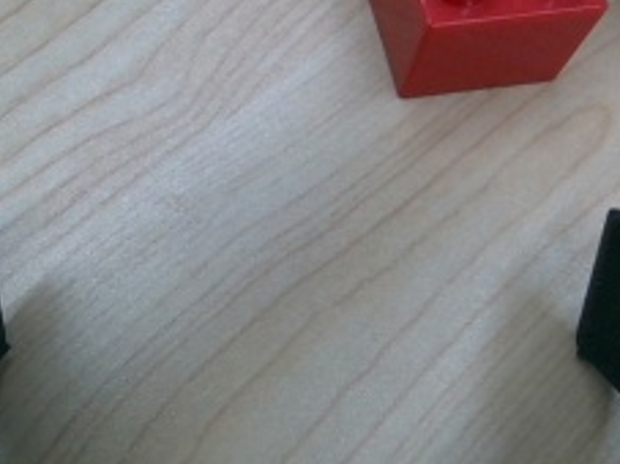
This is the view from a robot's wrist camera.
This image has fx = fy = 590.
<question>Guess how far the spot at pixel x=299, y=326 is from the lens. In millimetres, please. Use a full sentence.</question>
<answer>The z-distance from the camera to the spot at pixel x=299, y=326 is 98 mm.</answer>
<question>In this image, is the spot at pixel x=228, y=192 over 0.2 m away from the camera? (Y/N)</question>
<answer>N</answer>
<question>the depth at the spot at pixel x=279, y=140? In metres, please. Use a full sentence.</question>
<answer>From the viewpoint of this photo, the spot at pixel x=279, y=140 is 0.111 m away.</answer>
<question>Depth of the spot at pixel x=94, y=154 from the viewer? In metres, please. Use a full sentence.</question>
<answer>From the lens, the spot at pixel x=94, y=154 is about 0.106 m away.</answer>
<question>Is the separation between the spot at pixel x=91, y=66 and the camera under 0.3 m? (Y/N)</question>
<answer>Y</answer>
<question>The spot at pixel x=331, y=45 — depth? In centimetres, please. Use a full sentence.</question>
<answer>The range from the camera to the spot at pixel x=331, y=45 is 12.2 cm.</answer>
